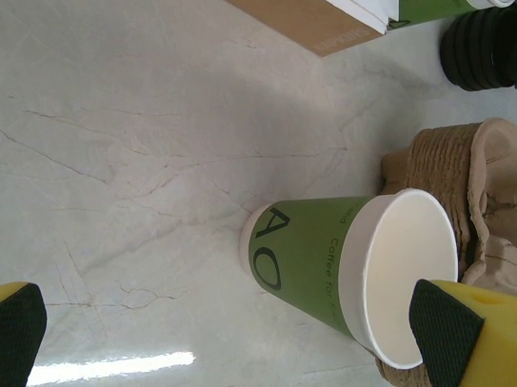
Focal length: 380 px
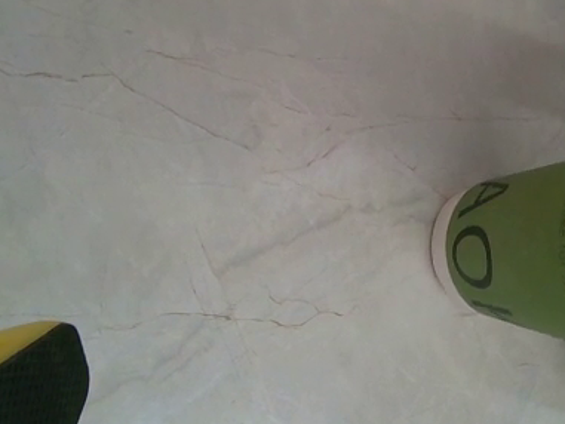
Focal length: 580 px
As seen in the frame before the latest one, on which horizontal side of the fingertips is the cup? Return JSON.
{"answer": "right"}
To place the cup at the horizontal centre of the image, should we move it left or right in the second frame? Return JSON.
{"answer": "left"}
